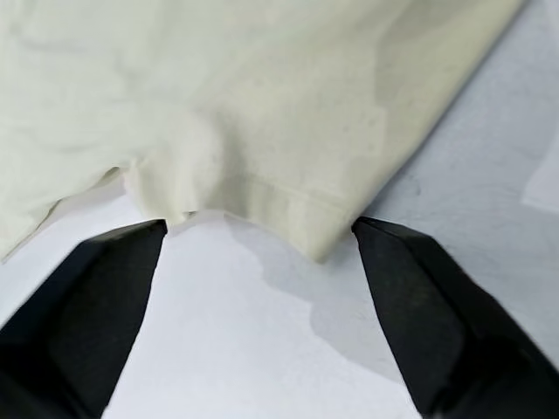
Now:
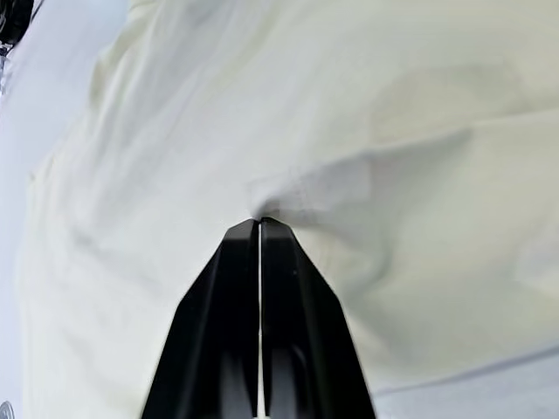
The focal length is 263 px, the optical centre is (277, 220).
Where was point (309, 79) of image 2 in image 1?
out of view
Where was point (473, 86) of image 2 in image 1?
out of view
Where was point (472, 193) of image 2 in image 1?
out of view
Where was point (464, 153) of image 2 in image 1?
out of view
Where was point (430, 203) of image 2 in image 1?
out of view
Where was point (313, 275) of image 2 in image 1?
on the gripper
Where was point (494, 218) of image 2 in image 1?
out of view
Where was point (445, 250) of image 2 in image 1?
out of view
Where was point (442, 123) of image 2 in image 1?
out of view
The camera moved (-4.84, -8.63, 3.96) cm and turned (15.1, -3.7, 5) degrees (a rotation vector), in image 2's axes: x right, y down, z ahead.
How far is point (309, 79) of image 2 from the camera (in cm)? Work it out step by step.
In image 1: out of view, so can't triangulate
Depth ≈ 12.6 cm
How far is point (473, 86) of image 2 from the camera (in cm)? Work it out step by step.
In image 1: out of view, so can't triangulate
Depth ≈ 9.8 cm
